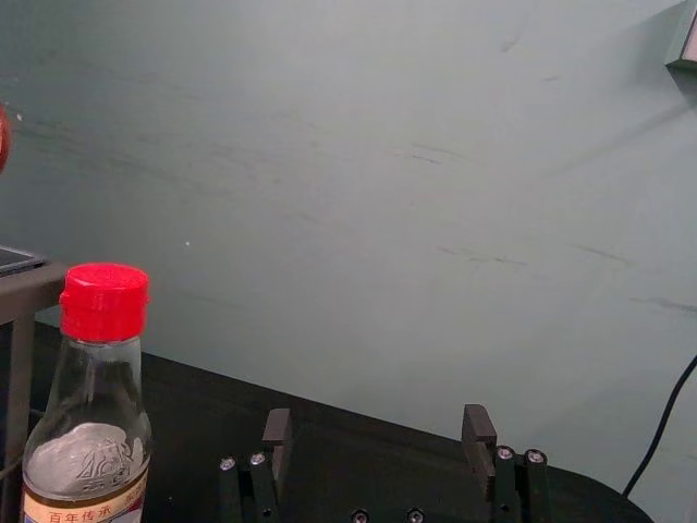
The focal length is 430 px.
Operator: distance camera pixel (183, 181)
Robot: 70.3 centimeters.
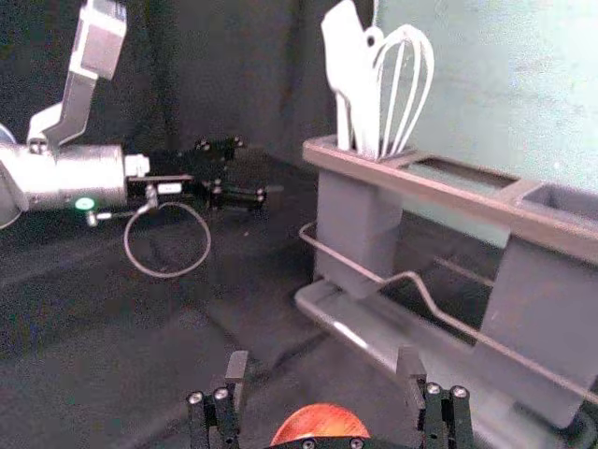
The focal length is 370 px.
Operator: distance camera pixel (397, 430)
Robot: 25.2 centimeters.
